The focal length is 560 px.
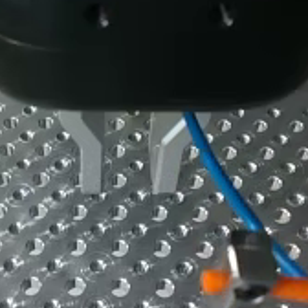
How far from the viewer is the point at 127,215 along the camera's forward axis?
276 millimetres

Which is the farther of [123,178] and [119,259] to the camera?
[123,178]

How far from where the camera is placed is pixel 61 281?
0.820 ft

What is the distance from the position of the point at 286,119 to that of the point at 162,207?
0.097 m

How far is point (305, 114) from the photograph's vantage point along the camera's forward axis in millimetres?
334

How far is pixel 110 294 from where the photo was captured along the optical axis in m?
0.249

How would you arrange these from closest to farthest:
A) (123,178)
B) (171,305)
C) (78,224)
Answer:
(171,305) → (78,224) → (123,178)

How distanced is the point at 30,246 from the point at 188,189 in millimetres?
85

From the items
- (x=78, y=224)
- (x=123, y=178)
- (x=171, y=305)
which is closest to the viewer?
(x=171, y=305)

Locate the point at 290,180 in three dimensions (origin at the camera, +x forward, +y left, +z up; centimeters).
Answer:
(30.0, -7.0, -1.4)

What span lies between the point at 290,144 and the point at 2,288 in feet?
0.565

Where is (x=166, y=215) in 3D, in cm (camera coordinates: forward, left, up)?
(28.1, -0.6, -3.1)

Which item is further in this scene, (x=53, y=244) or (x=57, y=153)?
(x=57, y=153)

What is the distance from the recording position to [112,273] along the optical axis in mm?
255

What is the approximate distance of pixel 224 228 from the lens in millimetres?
278

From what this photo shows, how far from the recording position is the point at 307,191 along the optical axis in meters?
0.296

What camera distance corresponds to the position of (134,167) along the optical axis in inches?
11.75

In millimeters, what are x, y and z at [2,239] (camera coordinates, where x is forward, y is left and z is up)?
(261, 72, -41)

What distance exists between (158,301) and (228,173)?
0.272 ft

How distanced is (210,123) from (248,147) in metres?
0.026

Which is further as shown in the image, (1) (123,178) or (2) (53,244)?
(1) (123,178)

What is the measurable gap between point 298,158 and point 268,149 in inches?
0.62

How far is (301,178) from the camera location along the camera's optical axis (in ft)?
0.989
